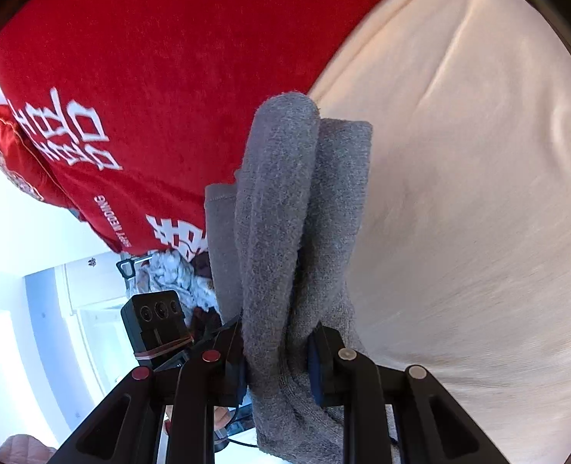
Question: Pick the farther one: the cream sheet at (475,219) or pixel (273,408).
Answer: The cream sheet at (475,219)

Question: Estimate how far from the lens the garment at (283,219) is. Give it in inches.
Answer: 3.0 in

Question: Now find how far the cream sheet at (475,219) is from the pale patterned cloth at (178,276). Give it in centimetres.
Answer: 97.0 cm

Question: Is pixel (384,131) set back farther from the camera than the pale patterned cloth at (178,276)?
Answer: No

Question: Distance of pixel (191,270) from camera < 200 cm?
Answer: Yes

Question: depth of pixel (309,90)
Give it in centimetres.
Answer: 26.5 cm

